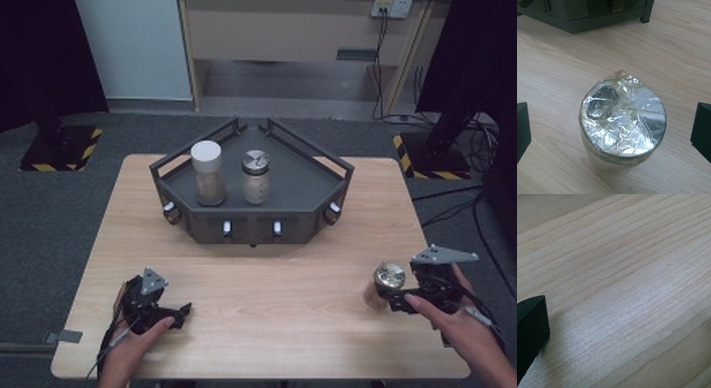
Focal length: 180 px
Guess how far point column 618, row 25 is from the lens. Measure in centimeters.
30.0 centimeters
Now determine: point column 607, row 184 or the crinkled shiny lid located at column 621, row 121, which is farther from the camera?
point column 607, row 184
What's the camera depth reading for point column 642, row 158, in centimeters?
10.0 centimeters
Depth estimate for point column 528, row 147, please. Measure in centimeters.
19.3 centimeters
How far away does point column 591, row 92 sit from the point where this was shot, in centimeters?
11.0 centimeters
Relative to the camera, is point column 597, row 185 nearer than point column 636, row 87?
no
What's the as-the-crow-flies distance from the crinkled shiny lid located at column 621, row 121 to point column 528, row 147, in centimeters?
14.2 centimeters
